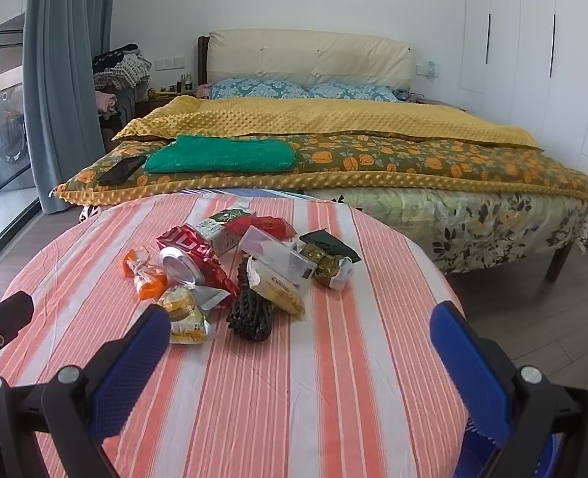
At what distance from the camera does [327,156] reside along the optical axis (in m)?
0.720

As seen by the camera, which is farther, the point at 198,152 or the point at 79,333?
the point at 198,152

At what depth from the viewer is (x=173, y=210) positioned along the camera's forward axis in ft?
1.871

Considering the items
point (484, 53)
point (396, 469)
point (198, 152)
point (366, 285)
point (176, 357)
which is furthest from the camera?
point (484, 53)

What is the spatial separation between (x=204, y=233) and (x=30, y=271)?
31.8 cm

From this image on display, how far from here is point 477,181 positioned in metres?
0.748

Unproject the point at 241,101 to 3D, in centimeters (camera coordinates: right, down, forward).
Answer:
(-28.4, -73.9, 156.2)

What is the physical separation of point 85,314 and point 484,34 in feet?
10.284

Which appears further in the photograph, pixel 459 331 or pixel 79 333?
pixel 79 333

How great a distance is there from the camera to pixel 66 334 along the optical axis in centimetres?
29.9

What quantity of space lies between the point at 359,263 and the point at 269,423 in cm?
27.6

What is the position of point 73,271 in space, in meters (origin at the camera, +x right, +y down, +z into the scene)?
(-0.342, 0.055, 0.398)

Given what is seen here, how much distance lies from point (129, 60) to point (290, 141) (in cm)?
187.7

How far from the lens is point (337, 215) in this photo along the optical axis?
0.579 m

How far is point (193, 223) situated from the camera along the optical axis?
0.537m

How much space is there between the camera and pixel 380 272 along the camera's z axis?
1.441 ft

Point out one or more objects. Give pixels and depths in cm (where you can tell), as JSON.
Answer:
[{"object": "clear plastic box", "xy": [280, 255]}, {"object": "orange-striped cloth", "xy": [324, 395], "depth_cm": 27.3}, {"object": "blue bin", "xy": [471, 460]}, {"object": "black foam net", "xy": [250, 317]}, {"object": "crushed red can", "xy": [189, 255], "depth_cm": 32.9}, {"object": "orange wrapper", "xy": [143, 275], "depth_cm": 35.6}]

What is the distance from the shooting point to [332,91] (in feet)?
6.476
